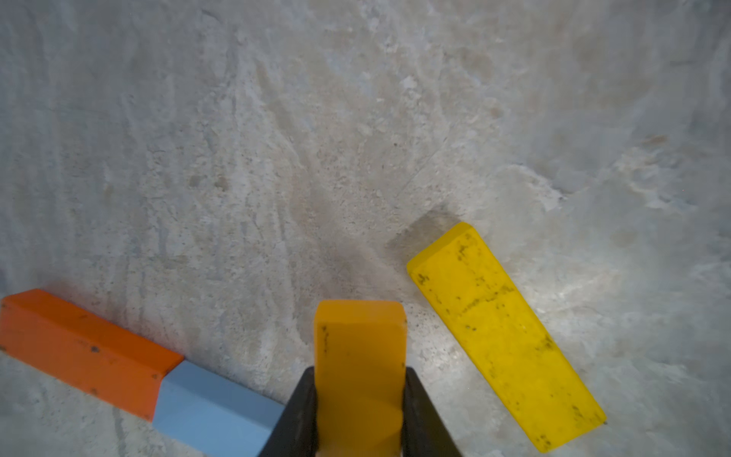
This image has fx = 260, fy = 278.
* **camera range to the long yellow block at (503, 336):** 98 millimetres
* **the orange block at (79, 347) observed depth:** 122 millimetres
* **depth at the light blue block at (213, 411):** 120 millimetres
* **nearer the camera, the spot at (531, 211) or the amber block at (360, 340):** the amber block at (360, 340)
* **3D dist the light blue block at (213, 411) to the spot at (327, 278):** 80 millimetres
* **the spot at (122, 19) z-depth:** 109 millimetres
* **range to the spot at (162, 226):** 123 millimetres
